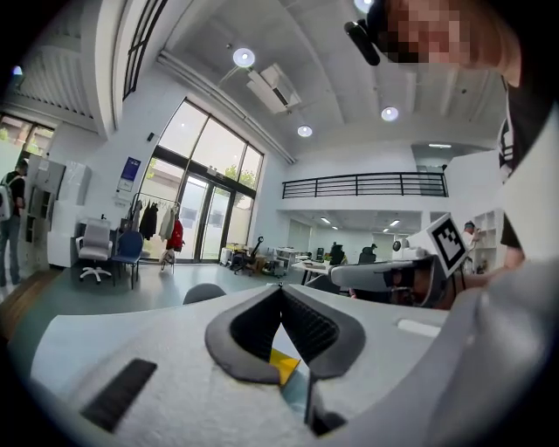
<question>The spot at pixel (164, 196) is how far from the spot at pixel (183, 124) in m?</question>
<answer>Approx. 2.09 m</answer>
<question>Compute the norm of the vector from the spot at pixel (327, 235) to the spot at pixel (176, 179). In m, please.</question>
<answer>Approx. 7.32 m</answer>
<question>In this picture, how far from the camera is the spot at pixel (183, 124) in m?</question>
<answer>Approx. 2.67 m</answer>
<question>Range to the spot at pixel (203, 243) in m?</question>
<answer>Approx. 3.58 m</answer>
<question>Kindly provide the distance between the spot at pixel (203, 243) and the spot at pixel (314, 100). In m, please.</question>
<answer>Approx. 6.22 m</answer>
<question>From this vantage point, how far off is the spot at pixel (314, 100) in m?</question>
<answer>Approx. 3.76 m</answer>
